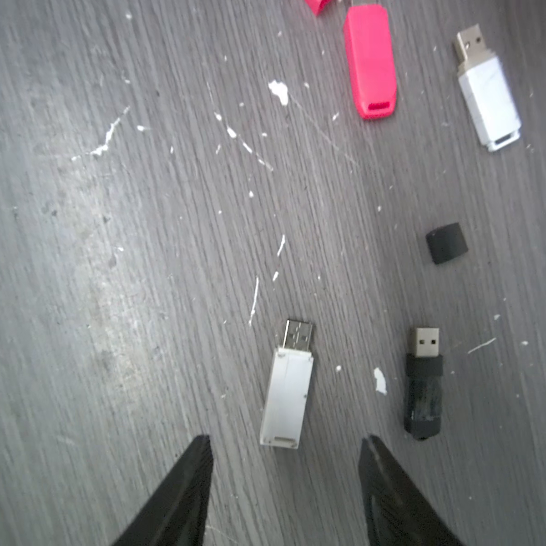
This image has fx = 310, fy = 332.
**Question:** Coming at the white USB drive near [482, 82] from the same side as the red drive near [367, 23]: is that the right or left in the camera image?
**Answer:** Left

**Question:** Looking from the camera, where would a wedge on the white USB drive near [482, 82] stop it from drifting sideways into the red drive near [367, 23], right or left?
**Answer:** Left

